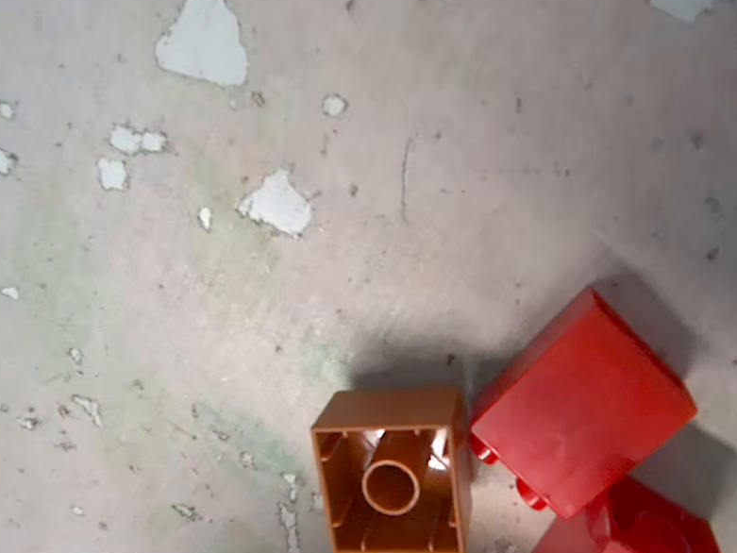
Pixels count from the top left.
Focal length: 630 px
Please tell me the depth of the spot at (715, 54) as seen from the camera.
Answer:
around 13 cm
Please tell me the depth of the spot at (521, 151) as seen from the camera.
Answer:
around 14 cm
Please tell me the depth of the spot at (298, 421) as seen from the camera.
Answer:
around 17 cm
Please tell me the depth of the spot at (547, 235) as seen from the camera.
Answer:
around 14 cm
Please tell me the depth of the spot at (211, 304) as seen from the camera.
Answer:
around 17 cm
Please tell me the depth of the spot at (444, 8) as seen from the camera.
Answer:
around 14 cm
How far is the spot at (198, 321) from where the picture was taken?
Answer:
around 17 cm
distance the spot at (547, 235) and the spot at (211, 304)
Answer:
around 8 cm
